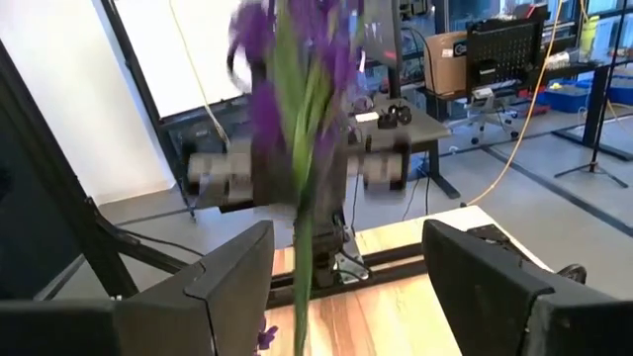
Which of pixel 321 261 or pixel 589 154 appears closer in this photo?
pixel 321 261

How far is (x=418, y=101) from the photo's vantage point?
2615 millimetres

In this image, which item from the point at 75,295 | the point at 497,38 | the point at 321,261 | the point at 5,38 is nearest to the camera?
the point at 321,261

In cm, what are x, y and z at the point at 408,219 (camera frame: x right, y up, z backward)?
(60.8, -28.8, -225.7)

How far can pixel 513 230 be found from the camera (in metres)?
1.963

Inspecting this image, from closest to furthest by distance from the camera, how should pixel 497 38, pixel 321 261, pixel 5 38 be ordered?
1. pixel 321 261
2. pixel 497 38
3. pixel 5 38

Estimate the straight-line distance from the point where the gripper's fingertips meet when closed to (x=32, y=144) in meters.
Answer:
0.542

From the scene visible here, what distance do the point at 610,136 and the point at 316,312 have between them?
3.386 metres

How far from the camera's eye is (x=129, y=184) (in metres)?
3.325

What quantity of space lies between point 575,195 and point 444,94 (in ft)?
3.677

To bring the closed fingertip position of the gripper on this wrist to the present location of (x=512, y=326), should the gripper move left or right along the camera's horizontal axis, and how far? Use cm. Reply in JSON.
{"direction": "right", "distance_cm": 2.8}

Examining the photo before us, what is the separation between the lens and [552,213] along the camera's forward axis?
2.044 m

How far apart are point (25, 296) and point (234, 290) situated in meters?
2.888

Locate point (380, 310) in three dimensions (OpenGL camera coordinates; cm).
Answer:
(10.4, -23.6, -57.4)

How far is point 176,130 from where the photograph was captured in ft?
9.244

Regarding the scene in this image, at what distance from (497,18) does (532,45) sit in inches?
10.89

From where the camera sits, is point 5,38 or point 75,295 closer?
point 75,295

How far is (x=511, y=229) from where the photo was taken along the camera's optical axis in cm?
197.6

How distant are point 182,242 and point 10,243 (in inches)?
40.33

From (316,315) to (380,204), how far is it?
1976 mm

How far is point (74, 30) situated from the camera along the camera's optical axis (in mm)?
2741

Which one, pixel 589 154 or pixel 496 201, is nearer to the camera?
pixel 496 201

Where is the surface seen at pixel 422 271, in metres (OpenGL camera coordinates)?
(0.197, -0.184, -0.630)

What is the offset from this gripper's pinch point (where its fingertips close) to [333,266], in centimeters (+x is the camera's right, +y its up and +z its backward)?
(1.2, -15.5, -52.1)

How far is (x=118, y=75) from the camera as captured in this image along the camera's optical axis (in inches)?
116.53

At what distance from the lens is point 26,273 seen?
2115mm

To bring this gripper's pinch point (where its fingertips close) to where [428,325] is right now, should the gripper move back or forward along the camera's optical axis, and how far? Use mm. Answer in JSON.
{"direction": "forward", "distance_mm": 419}
